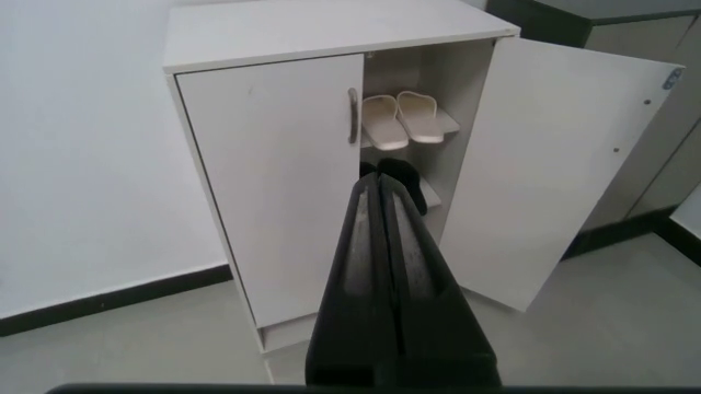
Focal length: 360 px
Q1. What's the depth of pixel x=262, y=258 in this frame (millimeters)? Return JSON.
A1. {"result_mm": 709}

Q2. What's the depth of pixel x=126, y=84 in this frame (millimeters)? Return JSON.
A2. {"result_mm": 699}

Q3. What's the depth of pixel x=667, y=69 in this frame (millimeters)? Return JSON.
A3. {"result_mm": 496}

